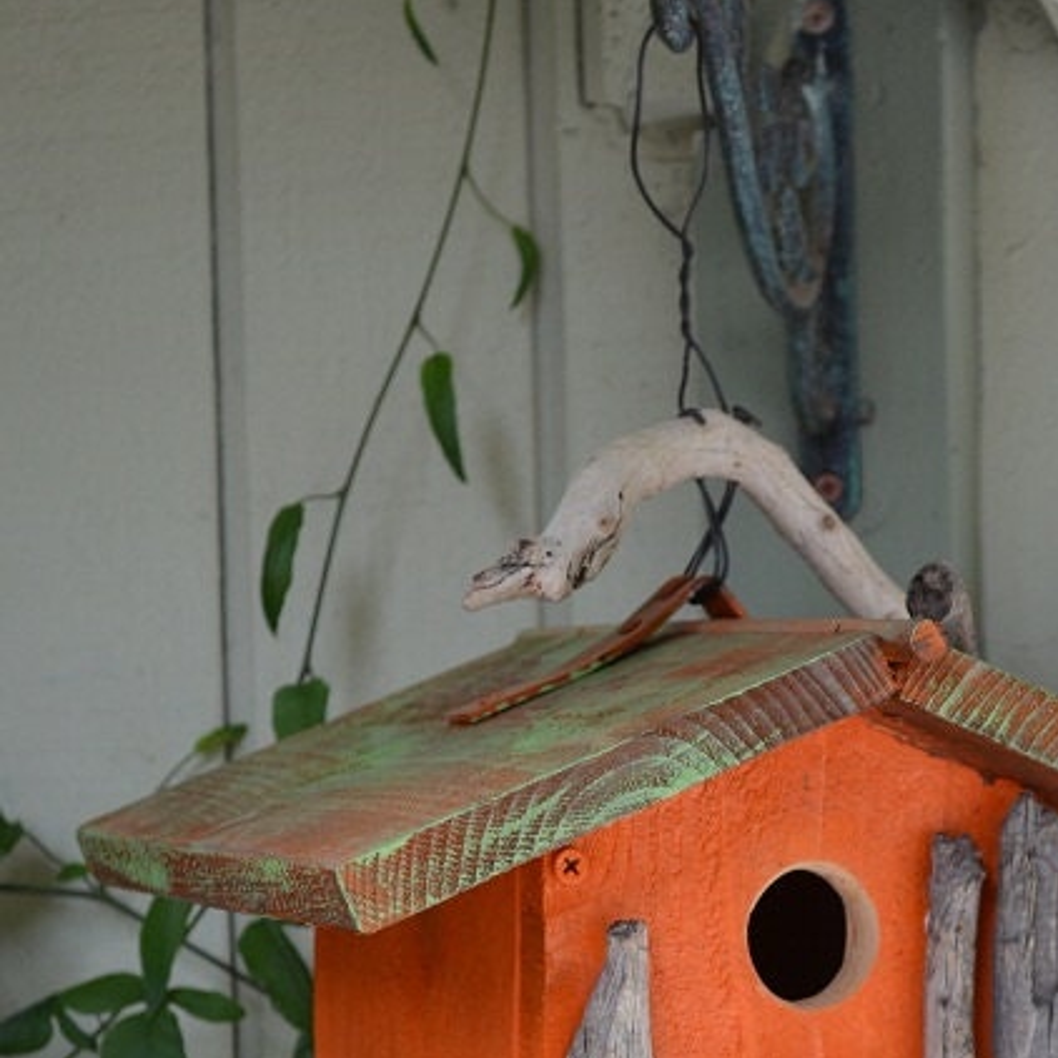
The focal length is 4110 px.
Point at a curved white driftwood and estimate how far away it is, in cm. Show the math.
Position in the image: (675, 467)
Edge pixels: (480, 572), (956, 623)
Span in pixels = sqrt((956 - 480)^2 + (623 - 572)^2) = 479 px
Real span: about 12.3 cm
Distance = focal length * real span / span in pixels = 4110 * 12.3 / 479 = 105.5 cm
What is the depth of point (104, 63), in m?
1.377
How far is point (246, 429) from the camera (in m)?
1.369
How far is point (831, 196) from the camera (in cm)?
124.7
